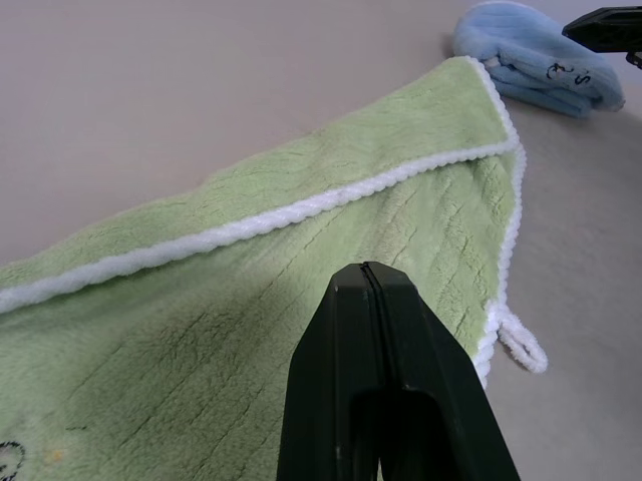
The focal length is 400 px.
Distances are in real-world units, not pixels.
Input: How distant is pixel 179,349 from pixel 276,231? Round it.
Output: A straight line from pixel 276,231 to pixel 179,349 would be 7 cm long.
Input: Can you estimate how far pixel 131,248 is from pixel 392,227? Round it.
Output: A string stretched from pixel 392,227 to pixel 131,248 would measure 12 cm.
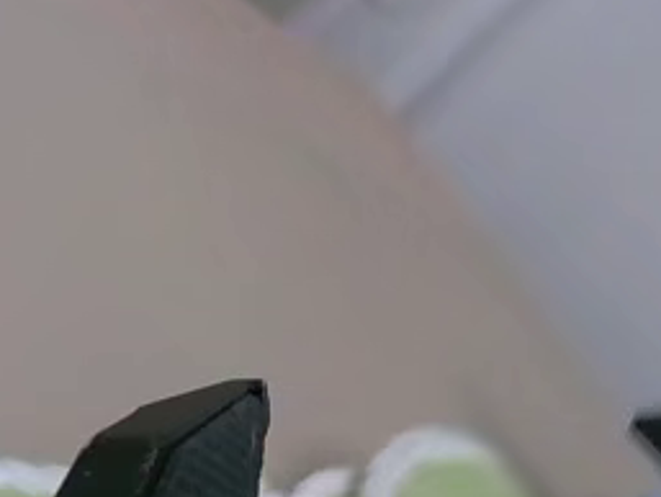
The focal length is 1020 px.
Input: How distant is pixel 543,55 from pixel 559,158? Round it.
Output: A straight line from pixel 559,158 to pixel 543,55 would be 9 cm long.
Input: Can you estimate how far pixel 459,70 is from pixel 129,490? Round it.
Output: A string stretched from pixel 129,490 to pixel 459,70 would measure 83 cm.
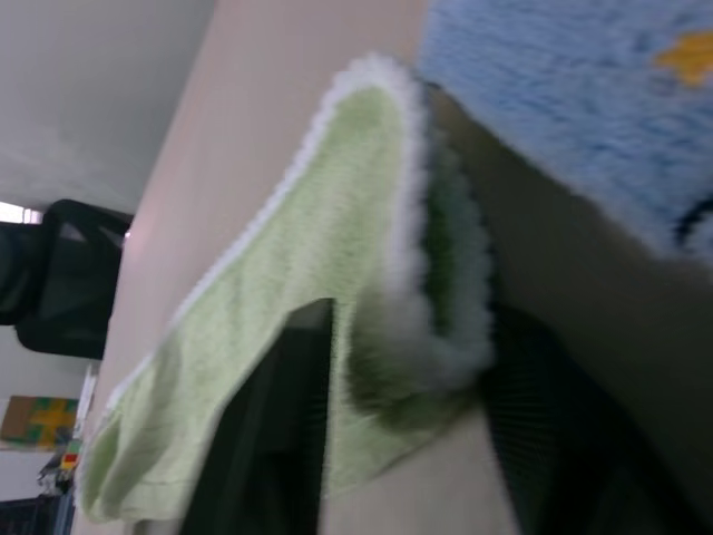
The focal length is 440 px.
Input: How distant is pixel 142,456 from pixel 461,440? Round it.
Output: A straight line from pixel 461,440 to pixel 142,456 would be 24 cm long.
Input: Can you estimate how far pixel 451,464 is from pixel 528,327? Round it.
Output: A string stretched from pixel 528,327 to pixel 451,464 would measure 4 cm.
